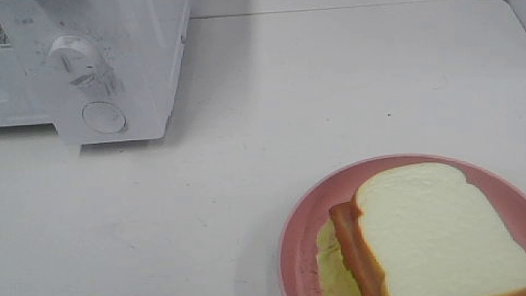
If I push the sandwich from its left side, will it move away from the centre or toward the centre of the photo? away from the centre
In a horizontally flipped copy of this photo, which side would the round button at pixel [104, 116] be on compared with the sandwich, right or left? right
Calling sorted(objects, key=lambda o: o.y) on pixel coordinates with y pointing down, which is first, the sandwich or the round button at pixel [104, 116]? the round button
